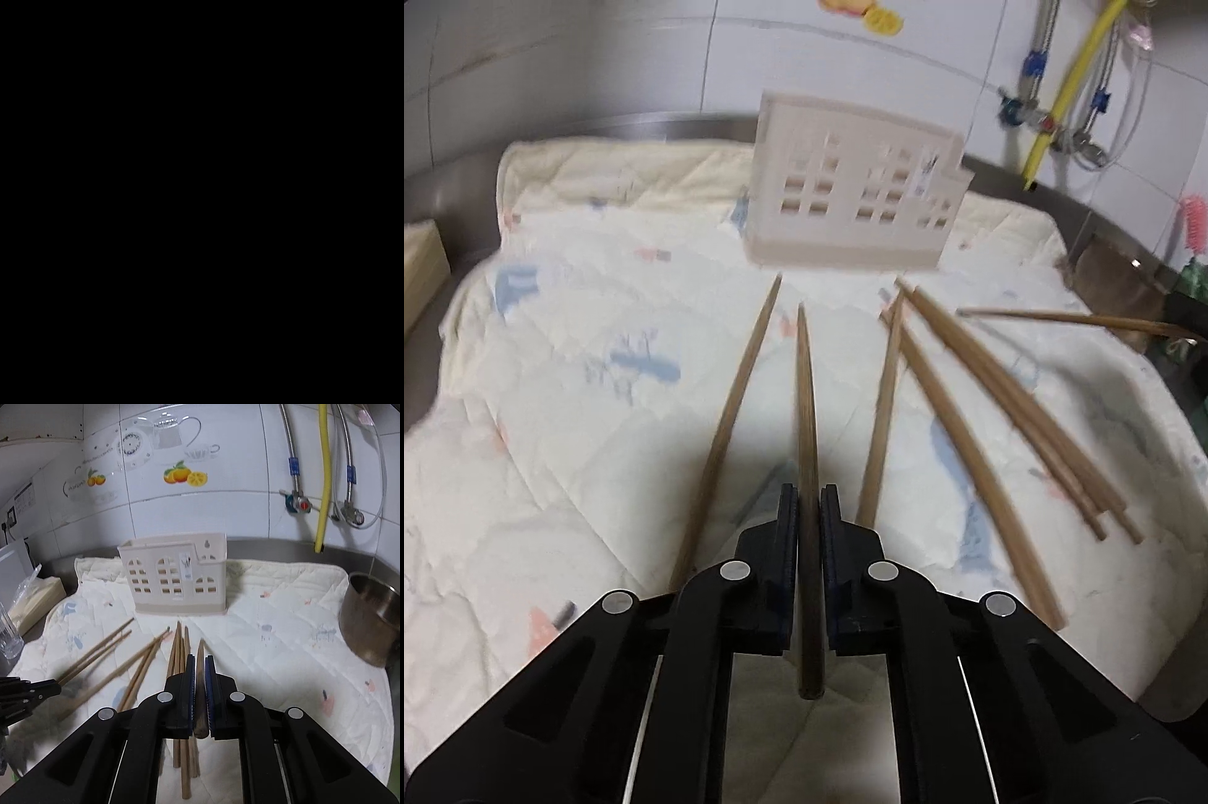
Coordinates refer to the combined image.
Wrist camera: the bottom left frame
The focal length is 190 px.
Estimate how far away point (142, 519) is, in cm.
41.7
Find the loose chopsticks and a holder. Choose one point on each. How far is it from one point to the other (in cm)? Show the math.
Loose chopsticks: at (142, 665), depth ≈ 26.4 cm
Holder: at (173, 576), depth ≈ 32.0 cm
Difference across the image ≈ 14.6 cm
Depth difference = 32.0 − 26.4 = 5.6 cm
Total distance = √(difference across the image² + depth difference²) = √(14.6² + 5.6²) = 15.6 cm
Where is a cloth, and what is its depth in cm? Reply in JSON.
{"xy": [290, 650], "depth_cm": 26.4}
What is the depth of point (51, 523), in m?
0.445
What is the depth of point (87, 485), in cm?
36.5
